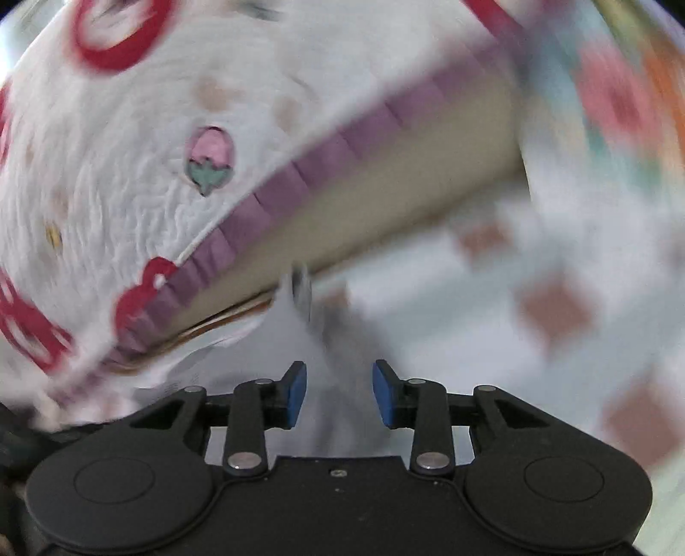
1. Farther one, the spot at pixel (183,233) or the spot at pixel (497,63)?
the spot at pixel (183,233)
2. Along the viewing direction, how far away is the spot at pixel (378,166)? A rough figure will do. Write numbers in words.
thirty-six centimetres
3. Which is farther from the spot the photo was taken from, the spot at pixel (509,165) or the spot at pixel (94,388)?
the spot at pixel (94,388)
